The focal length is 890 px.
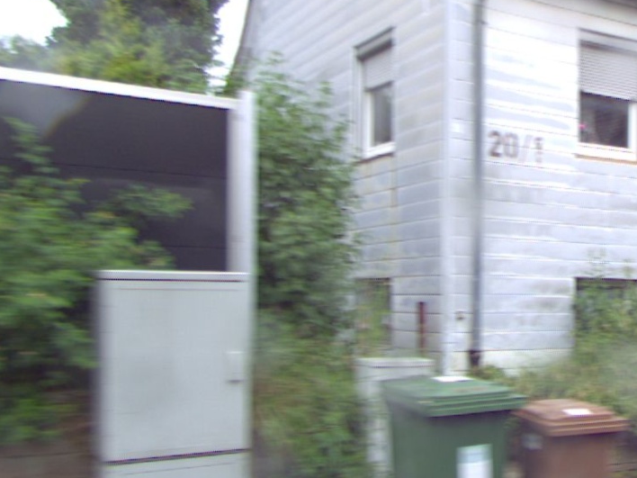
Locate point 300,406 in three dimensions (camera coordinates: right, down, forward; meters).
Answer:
(-0.11, 1.02, 5.67)

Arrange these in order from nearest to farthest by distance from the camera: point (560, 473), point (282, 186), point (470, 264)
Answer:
point (560, 473), point (282, 186), point (470, 264)

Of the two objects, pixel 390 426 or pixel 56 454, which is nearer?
pixel 390 426

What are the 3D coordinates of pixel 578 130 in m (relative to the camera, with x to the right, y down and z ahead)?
(2.85, -1.17, 9.52)

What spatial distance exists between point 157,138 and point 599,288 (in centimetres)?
565

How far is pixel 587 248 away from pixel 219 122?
4.89m

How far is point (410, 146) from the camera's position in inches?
355

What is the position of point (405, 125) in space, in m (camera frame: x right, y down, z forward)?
(0.90, -1.09, 9.08)

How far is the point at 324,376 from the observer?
572 centimetres

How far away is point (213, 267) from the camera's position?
5.15 metres

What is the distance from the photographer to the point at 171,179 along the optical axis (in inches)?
224

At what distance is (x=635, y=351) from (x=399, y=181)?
305 cm

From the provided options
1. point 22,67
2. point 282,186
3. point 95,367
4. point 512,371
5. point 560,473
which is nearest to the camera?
point 560,473

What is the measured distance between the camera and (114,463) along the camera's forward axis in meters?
4.89

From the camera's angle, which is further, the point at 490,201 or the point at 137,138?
the point at 490,201

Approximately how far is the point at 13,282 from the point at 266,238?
7.02ft

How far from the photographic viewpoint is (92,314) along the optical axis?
16.9ft

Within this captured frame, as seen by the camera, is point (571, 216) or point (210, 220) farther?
point (571, 216)

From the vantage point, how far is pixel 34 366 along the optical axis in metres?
5.17

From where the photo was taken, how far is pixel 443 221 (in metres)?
8.50

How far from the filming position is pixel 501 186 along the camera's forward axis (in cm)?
876

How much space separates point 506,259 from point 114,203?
4381 mm

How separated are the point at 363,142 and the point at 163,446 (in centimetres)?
608
